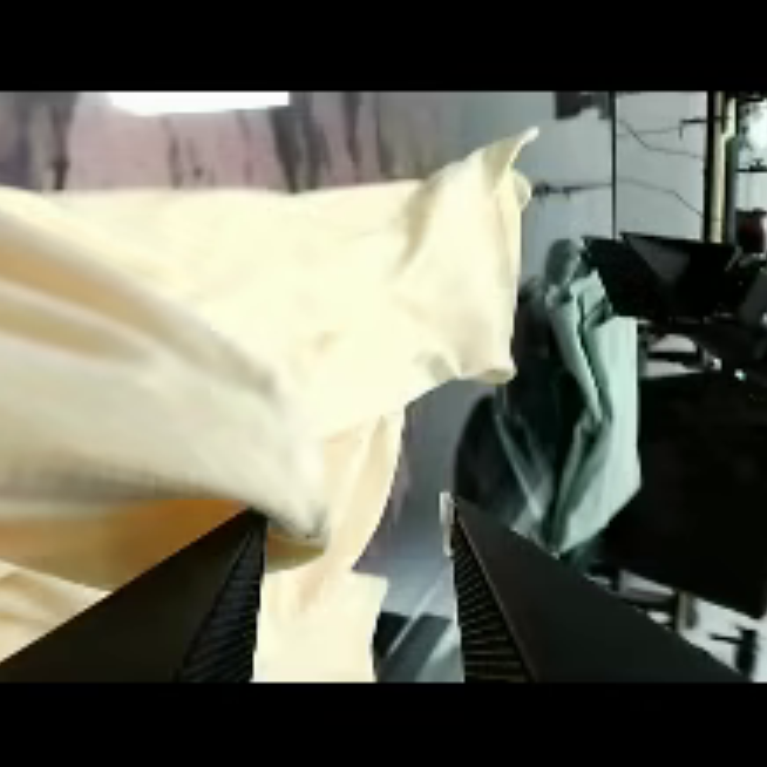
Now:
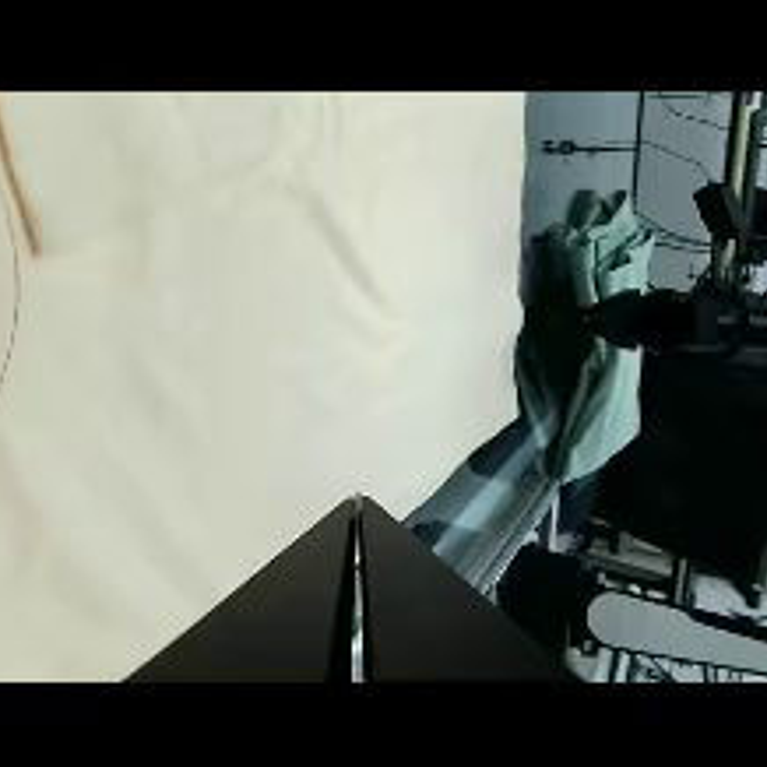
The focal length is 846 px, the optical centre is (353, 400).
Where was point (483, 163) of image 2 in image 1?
[446, 227]
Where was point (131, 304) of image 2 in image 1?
out of view
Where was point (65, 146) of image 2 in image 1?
out of view
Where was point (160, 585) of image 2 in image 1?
out of view
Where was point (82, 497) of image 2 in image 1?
out of view
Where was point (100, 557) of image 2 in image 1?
out of view
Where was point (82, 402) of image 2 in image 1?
out of view
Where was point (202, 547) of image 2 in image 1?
out of view
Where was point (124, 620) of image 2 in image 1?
out of view
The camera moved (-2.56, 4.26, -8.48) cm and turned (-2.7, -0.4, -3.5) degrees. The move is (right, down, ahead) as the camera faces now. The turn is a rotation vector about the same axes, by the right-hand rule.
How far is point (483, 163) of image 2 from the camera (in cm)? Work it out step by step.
Match in image 1: (446, 227)
Lens distortion: small
Without the rotation = (446, 227) rotated by (2.7, 0.4, 3.5) degrees = (465, 191)
Parallax in y = 191 - 163 = 28 px
Pixels from centre = 191 - 400 = -209 px
Depth = (focal length * move down - pixels from centre * move ahead) / parallax = (846 * 4.26 - (-209) * (-8.48)) / 28 = (3603.96 - 1772.32) / 28 = 1831.64 / 28 = 65.4 cm
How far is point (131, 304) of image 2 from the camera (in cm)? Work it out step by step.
Match in image 1: out of view, so can't triangulate
Estimated depth: about 34.3 cm
